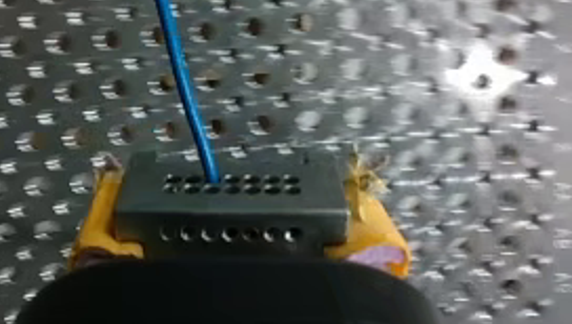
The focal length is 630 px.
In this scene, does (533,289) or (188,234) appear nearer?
(188,234)

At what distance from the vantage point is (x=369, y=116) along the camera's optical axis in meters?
0.28

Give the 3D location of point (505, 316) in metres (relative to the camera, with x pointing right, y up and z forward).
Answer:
(0.100, -0.071, 0.301)

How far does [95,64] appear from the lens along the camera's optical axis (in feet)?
0.85

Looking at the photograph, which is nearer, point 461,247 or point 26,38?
point 26,38

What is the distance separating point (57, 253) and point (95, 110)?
2.69 inches

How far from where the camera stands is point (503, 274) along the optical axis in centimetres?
29.8

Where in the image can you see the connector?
(228, 207)

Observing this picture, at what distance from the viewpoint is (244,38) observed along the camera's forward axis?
0.26 metres

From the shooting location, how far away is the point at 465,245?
295 mm

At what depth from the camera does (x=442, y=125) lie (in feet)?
0.93

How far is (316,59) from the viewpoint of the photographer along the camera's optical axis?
27.1 cm

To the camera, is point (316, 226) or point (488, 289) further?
point (488, 289)

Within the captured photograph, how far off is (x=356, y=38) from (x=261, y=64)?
0.139 ft

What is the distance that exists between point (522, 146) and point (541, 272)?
0.194 ft

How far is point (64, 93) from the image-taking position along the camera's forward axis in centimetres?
26.2

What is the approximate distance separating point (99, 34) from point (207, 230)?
166 mm

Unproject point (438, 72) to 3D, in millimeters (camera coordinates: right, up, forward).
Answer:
(65, 38, 279)
